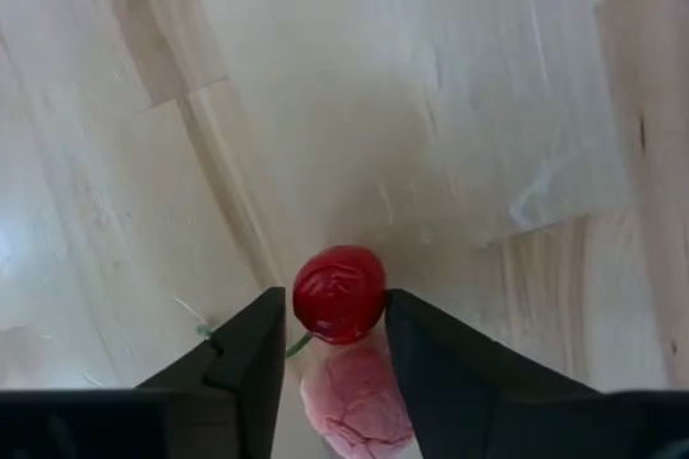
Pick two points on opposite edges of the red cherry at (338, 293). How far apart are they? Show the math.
True size: about 2.6 cm
Opposite edges: (338, 246), (338, 344)
Size in the image = 344 - 246 = 98 px
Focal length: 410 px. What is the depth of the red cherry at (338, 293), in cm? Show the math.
Depth = focal length * true size / size in the image = 410 * 2.6 / 98 = 10.9 cm
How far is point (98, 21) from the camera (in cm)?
12.4
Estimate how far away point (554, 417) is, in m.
0.047
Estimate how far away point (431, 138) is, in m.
0.117
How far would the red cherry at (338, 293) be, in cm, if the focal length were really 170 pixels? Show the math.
Depth = focal length * true size / size in the image = 170 * 2.6 / 98 = 4.5 cm
